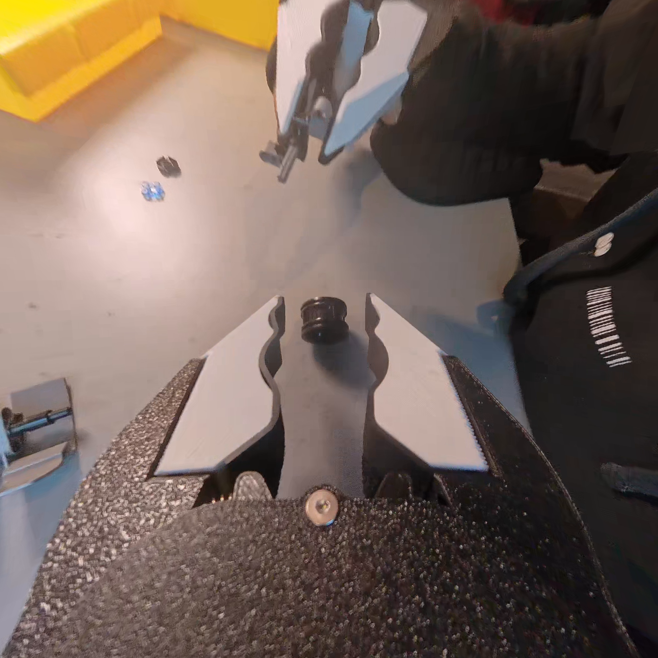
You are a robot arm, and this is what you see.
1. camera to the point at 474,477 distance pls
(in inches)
Looks like 2.4 in.
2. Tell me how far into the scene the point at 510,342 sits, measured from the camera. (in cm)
Somewhere near 21.9 cm.
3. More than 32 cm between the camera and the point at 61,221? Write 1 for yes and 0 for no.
0
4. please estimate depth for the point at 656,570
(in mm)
It's about 128 mm away.
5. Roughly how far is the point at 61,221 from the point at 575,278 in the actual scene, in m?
I get 0.356 m.
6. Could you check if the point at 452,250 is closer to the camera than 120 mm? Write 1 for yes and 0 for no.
0
